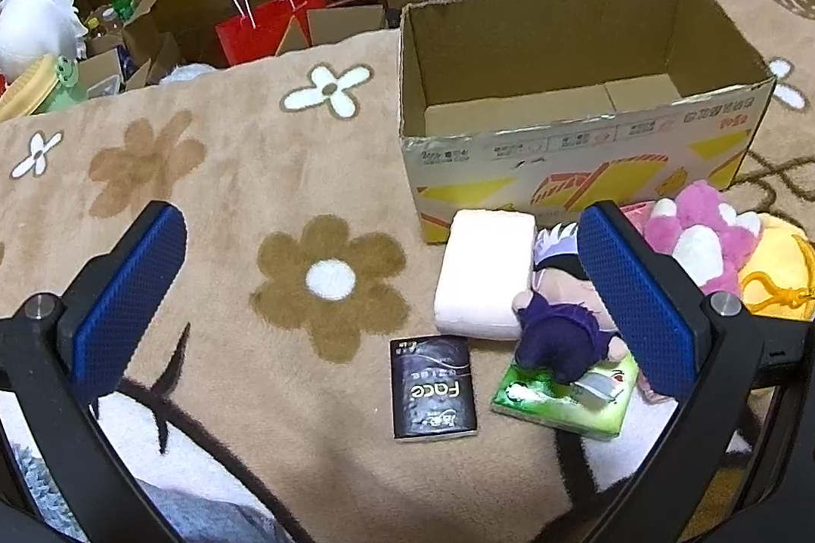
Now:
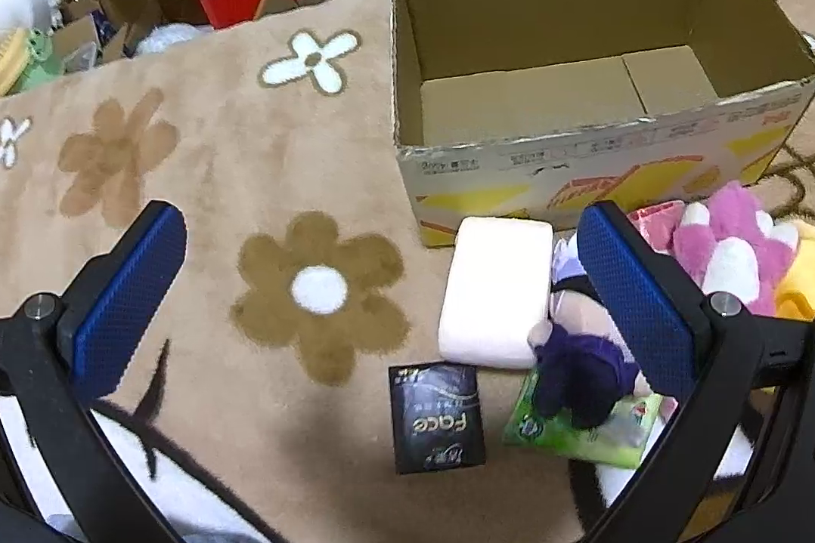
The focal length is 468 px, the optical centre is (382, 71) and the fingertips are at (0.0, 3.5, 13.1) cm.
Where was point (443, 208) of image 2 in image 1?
[439, 200]
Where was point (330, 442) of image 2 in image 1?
[333, 413]
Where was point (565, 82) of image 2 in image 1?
[553, 106]
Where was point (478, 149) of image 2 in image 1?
[467, 140]
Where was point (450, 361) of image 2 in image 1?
[445, 334]
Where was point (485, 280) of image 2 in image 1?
[475, 261]
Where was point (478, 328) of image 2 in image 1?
[468, 299]
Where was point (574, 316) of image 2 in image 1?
[553, 287]
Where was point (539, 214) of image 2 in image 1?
[524, 208]
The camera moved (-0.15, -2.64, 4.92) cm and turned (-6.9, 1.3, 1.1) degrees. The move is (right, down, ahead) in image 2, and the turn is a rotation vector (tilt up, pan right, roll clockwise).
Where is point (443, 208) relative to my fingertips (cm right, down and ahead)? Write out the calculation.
Match in image 1: (439, 200)
Lens distortion: small
With the camera's turn undone = (439, 200) rotated by (6.9, -1.3, -1.1) degrees = (429, 140)
Disparity in y = 140 - 208 = -68 px
Pixels from centre = 140 - 71 = 69 px
Depth = (focal length * move down - pixels from centre * move ahead) / disparity = (468 * (-2.64) - 69 * 4.92) / (-68) = (-1235.52 - 339.48) / (-68) = -1575 / (-68) = 23.2 cm
Right of the camera ≈ 3.1 cm
Down from the camera ≈ 7.0 cm
From the fingertips = (right, down, depth) - fingertips = (3.1, 7.0, 23.2) - (0.0, 3.5, 13.1) = (3.1, 3.5, 10.1) cm
Between the fingers? no
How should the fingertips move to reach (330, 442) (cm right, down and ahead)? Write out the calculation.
Match in image 1: (333, 413)
Lens distortion: too large to triangulate
Depth by eye ≈ 19.5 cm
Right of the camera ≈ -2.9 cm
Down from the camera ≈ 20.3 cm
From the fingertips = (right, down, depth) - fingertips = (-2.9, 20.3, 19.5) - (0.0, 3.5, 13.1) = (-2.9, 16.8, 6.4) cm
Between the fingers? no
